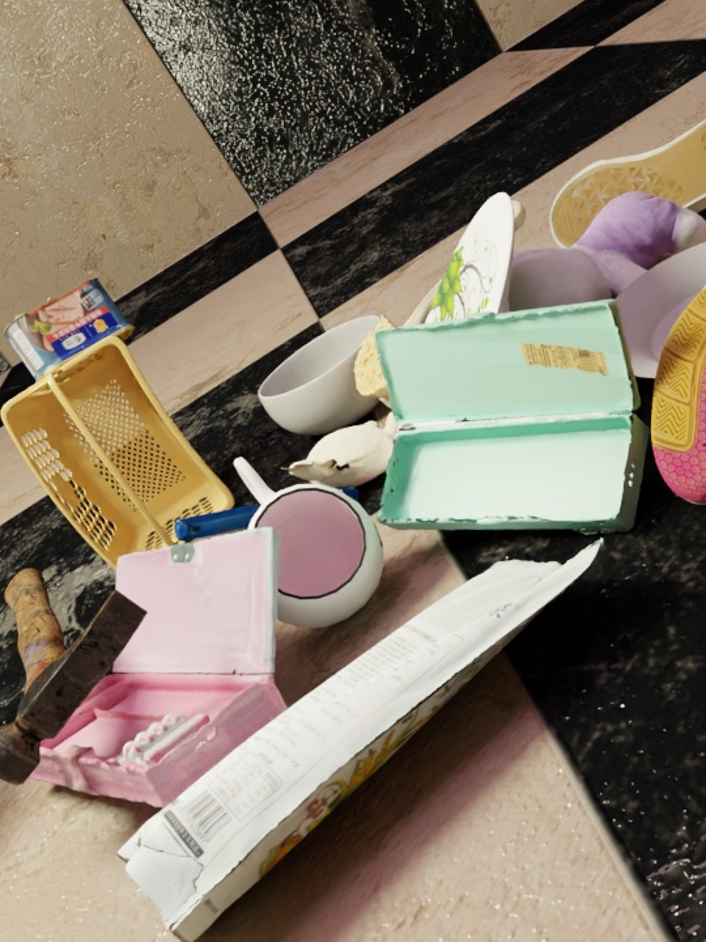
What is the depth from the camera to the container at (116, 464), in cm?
105.4
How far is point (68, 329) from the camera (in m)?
1.051
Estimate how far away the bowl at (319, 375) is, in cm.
110.3
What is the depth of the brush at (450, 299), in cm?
107.6
